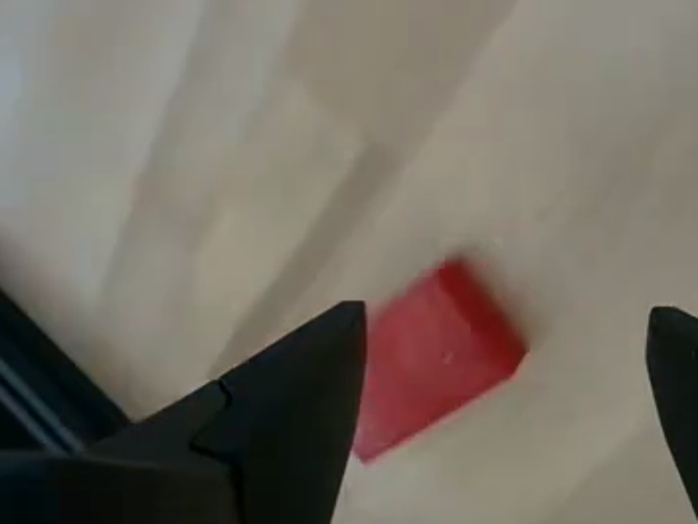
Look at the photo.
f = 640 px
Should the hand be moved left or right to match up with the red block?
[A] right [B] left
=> [B] left
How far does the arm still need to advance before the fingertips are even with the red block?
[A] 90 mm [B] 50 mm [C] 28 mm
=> [B] 50 mm
